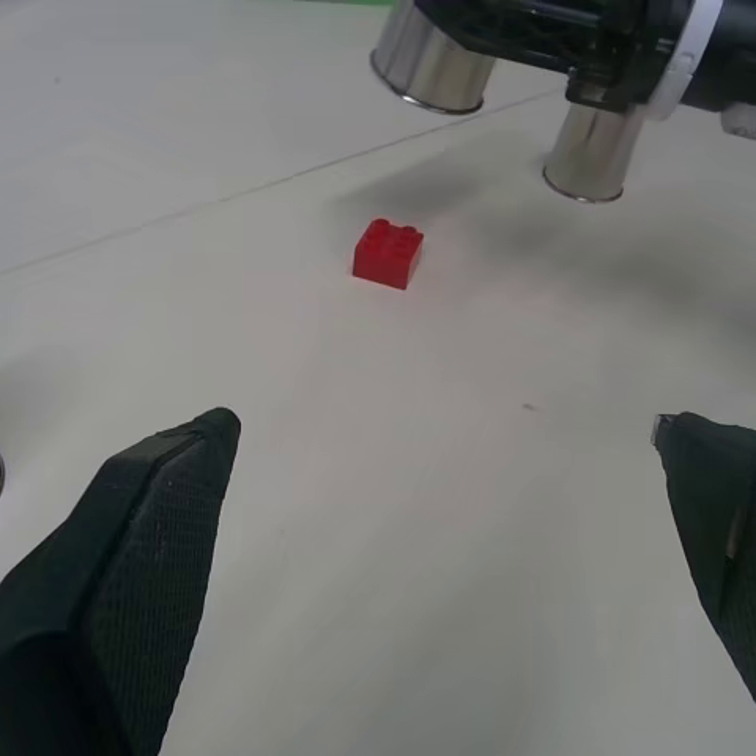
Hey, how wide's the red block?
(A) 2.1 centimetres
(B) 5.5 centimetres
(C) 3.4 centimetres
(C) 3.4 centimetres
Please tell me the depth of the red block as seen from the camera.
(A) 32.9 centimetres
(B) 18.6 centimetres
(A) 32.9 centimetres
